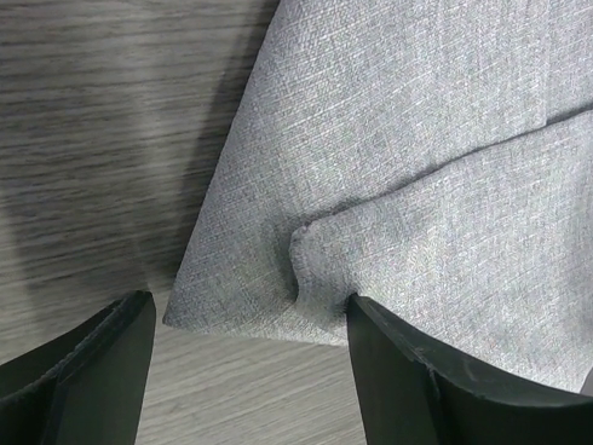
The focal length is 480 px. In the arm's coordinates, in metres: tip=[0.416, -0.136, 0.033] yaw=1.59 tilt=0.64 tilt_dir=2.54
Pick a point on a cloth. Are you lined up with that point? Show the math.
Cloth: at (432, 156)
Spot straight below the gripper: (249, 302)
Gap right in the picture ≈ 0.075 m
Gap up in the picture ≈ 0.039 m
Picture right, in the arm's axes = (cos(yaw), sin(yaw)) = (cos(1.59), sin(1.59)) = (-0.019, 1.000)
Picture up, in the arm's axes = (-sin(yaw), cos(yaw)) = (-1.000, -0.019)
Move = gap right · picture right + gap up · picture up = 0.075 · (-0.019, 1.000) + 0.039 · (-1.000, -0.019) = (-0.040, 0.074) m
New position = tip + move = (0.416, -0.136) + (-0.040, 0.074) = (0.376, -0.062) m
Distance to move = √((-0.040)² + 0.074²) = 0.084 m
Lined up (within 0.02 m)? 0.084 ≥ 0.02, so no
